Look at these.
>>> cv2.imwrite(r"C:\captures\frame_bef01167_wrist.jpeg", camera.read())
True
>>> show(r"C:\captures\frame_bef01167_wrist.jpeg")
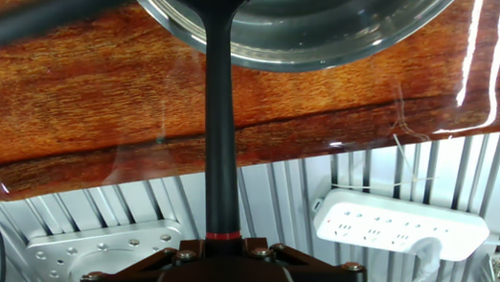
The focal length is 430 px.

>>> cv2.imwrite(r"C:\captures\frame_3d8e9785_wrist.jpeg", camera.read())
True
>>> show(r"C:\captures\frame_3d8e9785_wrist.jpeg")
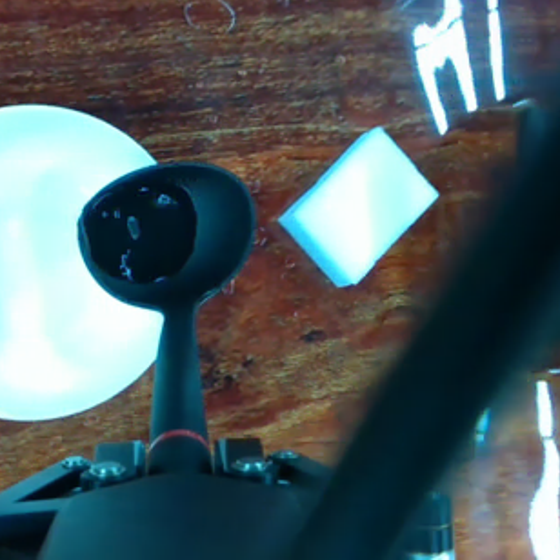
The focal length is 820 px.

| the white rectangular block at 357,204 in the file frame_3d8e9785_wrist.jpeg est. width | 7 cm |
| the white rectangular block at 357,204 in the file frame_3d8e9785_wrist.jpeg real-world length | 11 cm |
